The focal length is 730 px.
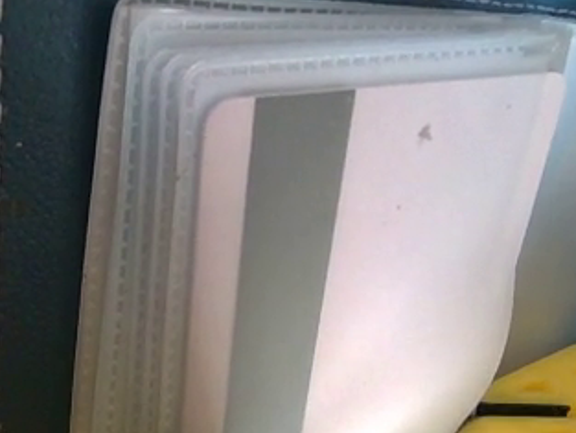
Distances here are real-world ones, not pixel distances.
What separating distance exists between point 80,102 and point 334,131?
29 mm

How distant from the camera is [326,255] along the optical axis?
8.8cm

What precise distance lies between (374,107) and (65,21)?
0.037 meters

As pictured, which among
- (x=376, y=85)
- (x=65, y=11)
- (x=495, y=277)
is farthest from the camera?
(x=495, y=277)

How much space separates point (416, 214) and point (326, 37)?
0.027 metres

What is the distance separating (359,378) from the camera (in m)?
0.100

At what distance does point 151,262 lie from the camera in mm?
77

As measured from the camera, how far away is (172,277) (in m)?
0.078

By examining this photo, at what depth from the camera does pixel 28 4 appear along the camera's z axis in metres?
0.063

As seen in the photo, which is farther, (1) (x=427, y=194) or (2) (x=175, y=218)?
(1) (x=427, y=194)

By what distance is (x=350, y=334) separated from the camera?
9.6 cm

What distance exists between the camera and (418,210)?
0.097 metres

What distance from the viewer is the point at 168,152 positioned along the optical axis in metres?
0.073

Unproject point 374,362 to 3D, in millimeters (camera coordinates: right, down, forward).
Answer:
(12, 20, 101)

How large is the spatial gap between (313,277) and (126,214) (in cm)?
2.5

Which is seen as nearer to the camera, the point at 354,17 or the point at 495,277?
the point at 354,17

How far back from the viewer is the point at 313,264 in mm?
87

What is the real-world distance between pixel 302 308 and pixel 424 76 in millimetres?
32

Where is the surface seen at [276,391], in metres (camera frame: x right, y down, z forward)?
(-0.001, 0.022, 0.090)

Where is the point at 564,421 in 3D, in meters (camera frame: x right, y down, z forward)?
(0.043, 0.033, 0.119)

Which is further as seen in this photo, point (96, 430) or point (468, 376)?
point (468, 376)

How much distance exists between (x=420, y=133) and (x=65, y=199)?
0.045 m

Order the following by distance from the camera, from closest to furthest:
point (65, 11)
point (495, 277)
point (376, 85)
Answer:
point (65, 11)
point (376, 85)
point (495, 277)
